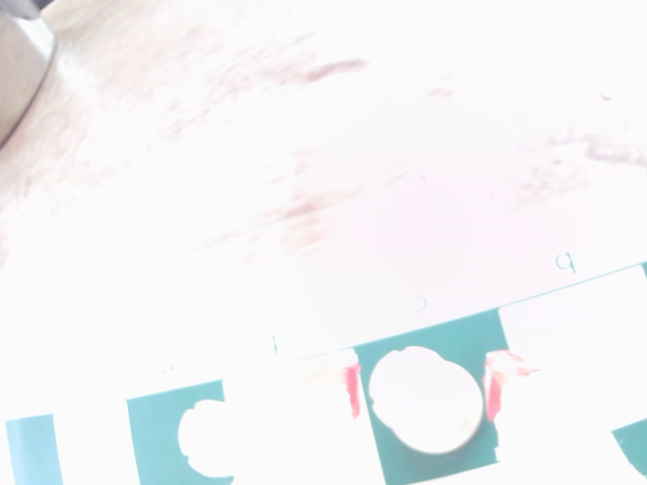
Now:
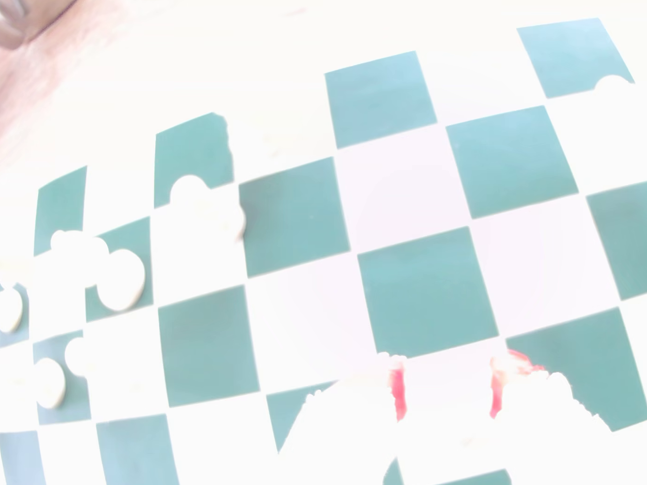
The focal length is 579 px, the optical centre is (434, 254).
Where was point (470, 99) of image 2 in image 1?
[580, 405]
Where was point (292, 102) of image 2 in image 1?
[311, 393]
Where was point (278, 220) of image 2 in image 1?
out of view
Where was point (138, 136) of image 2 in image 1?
[105, 395]
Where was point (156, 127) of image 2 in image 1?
[126, 389]
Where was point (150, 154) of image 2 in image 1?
[125, 430]
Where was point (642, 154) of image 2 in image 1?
out of view
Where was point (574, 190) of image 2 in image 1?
out of view
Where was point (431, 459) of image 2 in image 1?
out of view
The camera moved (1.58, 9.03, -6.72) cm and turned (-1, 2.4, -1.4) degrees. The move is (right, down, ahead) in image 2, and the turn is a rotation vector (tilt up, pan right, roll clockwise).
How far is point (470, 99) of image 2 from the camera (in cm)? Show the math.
In image 1: (580, 405)
Lens distortion: too large to triangulate
Estimated depth ≈ 19.9 cm
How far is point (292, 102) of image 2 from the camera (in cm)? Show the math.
In image 1: (311, 393)
Lens distortion: too large to triangulate
Estimated depth ≈ 20.7 cm
